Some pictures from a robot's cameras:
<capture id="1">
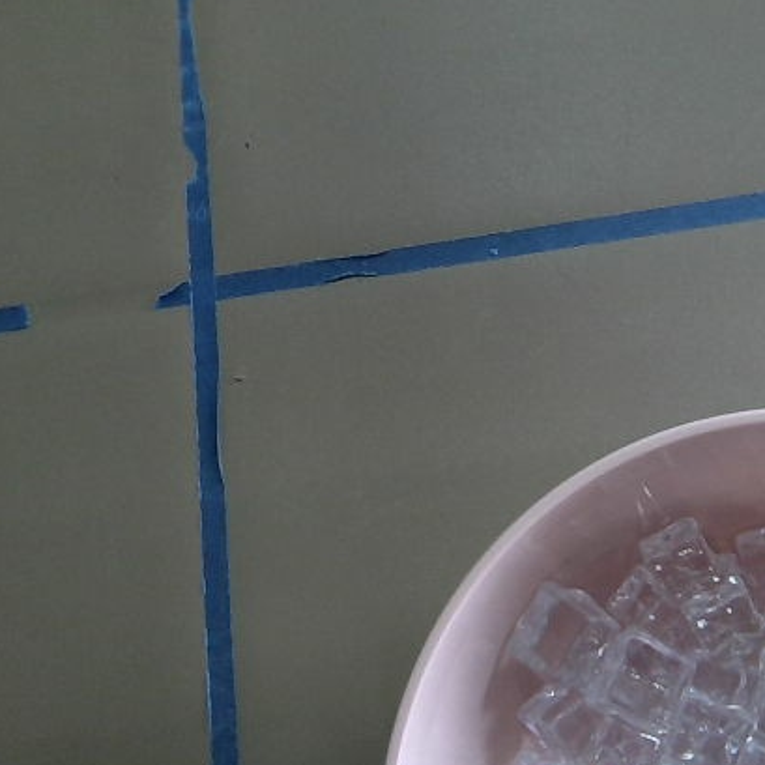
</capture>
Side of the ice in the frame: right.
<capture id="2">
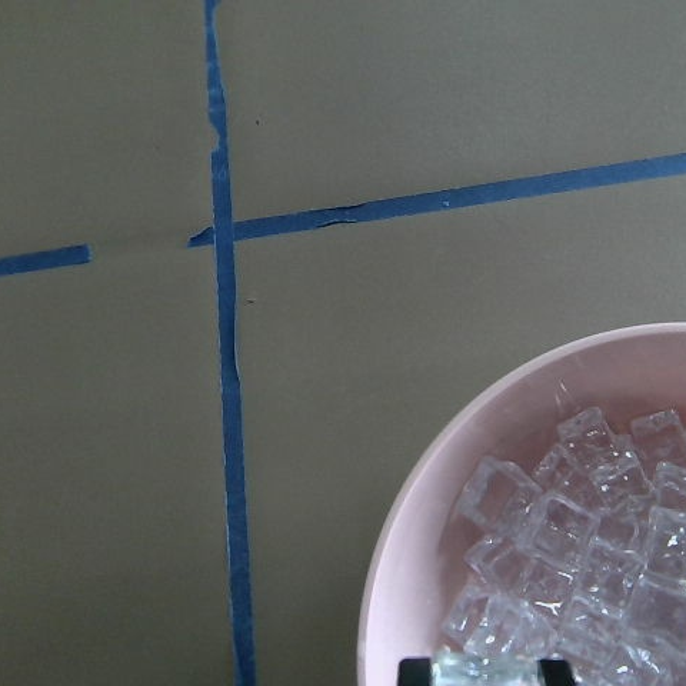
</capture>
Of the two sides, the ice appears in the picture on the right.
